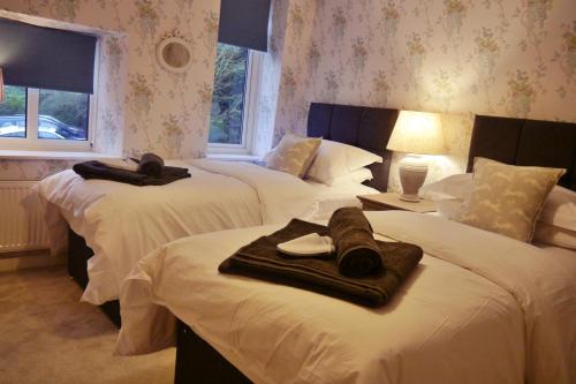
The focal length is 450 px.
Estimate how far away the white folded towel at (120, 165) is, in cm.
269.6
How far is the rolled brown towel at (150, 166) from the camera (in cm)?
260.5
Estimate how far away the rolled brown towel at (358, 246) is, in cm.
129.6
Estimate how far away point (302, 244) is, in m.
1.443
